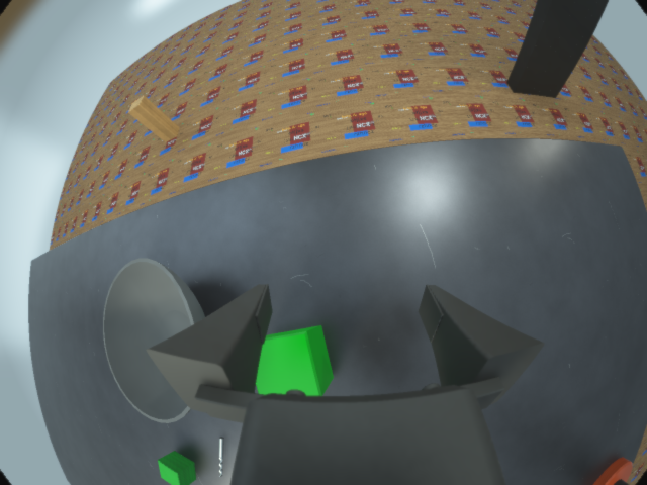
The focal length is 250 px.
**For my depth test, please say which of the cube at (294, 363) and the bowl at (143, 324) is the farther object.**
the bowl

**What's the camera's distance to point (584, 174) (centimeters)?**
approximately 14.3 cm

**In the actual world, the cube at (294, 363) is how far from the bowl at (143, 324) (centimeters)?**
approximately 18.1 cm

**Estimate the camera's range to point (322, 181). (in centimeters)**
approximately 19.9 cm

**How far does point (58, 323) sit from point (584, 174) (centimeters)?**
approximately 85.1 cm

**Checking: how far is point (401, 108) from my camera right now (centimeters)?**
approximately 125.6 cm

